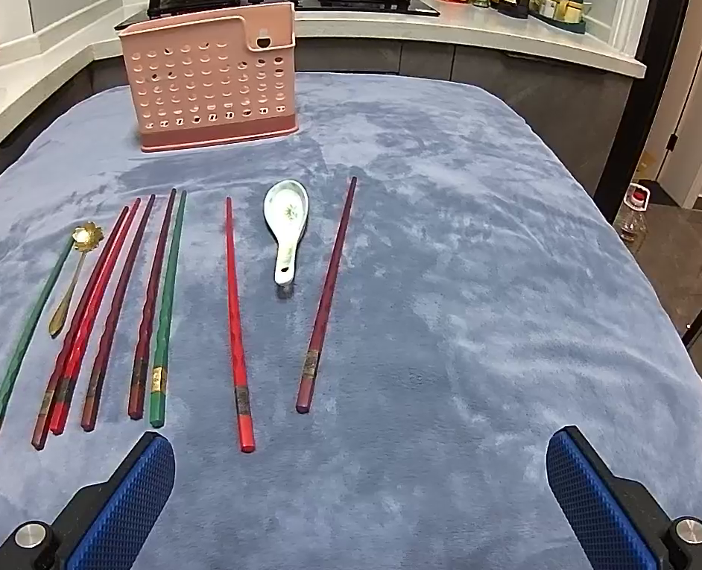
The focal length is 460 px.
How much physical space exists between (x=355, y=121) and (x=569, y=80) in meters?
0.767

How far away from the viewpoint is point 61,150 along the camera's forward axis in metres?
0.501

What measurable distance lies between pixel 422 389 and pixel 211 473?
0.128 metres

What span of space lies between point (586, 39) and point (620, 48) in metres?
0.098

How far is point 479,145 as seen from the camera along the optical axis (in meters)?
0.486

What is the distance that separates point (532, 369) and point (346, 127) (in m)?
0.354

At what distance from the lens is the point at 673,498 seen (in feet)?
0.658

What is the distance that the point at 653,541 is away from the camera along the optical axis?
0.059 meters

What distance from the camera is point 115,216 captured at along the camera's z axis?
38.3 centimetres

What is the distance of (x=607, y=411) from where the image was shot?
24.6 centimetres

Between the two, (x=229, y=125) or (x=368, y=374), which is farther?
(x=229, y=125)

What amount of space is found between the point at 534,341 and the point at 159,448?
0.252 metres

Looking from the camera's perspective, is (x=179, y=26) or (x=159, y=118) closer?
(x=179, y=26)

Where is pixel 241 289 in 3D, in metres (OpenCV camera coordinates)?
(-0.077, 0.003, 0.320)

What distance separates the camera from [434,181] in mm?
422

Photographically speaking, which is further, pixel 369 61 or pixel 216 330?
pixel 369 61

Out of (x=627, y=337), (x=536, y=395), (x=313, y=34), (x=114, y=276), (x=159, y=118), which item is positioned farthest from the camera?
(x=313, y=34)

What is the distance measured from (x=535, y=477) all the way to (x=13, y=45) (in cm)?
119.7

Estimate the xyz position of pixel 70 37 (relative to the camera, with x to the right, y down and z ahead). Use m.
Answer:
(-0.700, -0.626, 0.875)

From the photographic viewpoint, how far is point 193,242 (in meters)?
0.358

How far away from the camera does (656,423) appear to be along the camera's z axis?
237mm

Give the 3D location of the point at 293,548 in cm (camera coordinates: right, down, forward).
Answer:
(-2.8, 12.3, 19.1)

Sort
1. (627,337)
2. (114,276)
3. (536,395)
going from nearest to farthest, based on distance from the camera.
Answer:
1. (536,395)
2. (627,337)
3. (114,276)
